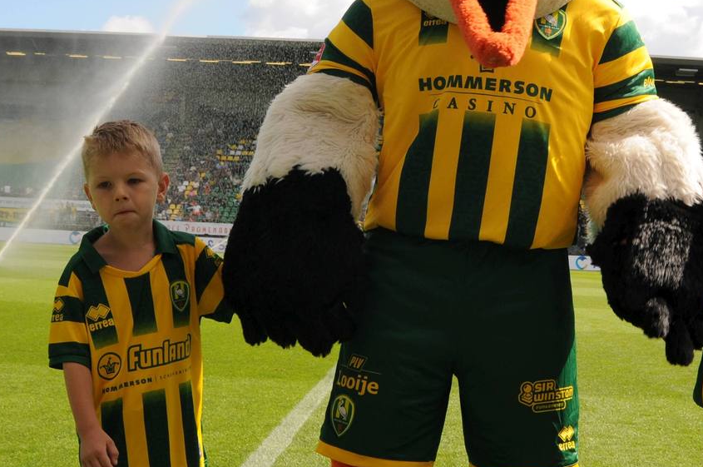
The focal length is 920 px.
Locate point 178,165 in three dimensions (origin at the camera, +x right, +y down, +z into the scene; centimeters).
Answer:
(-558, -226, 3039)

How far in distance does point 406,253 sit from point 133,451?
0.79 m

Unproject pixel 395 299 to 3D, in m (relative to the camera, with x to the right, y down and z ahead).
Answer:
(0.11, 0.16, 2.22)

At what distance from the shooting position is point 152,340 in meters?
2.27

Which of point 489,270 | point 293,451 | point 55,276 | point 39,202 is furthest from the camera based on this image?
point 39,202

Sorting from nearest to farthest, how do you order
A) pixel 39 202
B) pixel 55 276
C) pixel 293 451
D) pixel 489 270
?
pixel 489 270 → pixel 293 451 → pixel 55 276 → pixel 39 202

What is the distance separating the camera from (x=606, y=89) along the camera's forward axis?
7.60ft

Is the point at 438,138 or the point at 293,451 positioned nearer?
the point at 438,138

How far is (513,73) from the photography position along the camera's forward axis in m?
2.20

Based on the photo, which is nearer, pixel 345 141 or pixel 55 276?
pixel 345 141

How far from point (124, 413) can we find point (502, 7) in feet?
4.30

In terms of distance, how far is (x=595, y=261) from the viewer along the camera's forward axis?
2.19 m

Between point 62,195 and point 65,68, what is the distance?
528 cm

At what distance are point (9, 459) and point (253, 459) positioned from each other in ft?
3.38

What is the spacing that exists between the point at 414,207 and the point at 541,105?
1.31ft

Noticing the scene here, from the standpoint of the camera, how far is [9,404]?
16.9 ft

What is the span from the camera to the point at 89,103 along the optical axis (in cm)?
3525

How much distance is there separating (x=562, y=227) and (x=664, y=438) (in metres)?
3.14

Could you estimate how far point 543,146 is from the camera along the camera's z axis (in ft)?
7.21

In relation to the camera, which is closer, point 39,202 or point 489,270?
point 489,270

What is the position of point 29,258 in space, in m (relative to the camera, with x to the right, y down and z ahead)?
(-6.10, 0.45, 18.14)

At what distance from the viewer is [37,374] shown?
6097mm

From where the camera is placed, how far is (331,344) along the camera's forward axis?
7.31 ft
